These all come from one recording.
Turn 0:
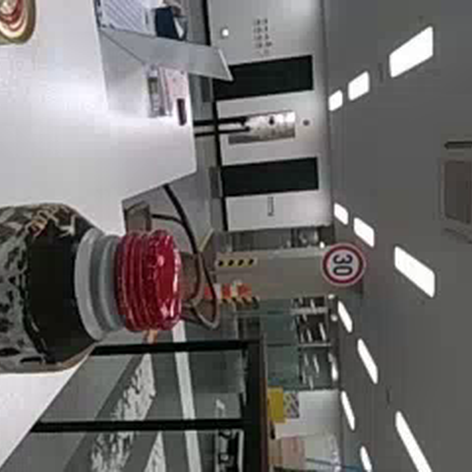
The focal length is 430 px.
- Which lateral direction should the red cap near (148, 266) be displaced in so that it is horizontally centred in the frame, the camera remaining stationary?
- Right.
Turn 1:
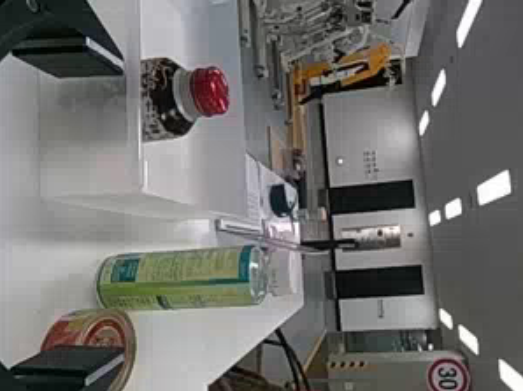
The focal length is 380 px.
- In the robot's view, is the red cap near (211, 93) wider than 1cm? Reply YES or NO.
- YES.
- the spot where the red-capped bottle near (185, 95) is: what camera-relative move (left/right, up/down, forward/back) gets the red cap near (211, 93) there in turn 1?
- Left: 2.0cm, down: 0.2cm, back: 0.3cm.
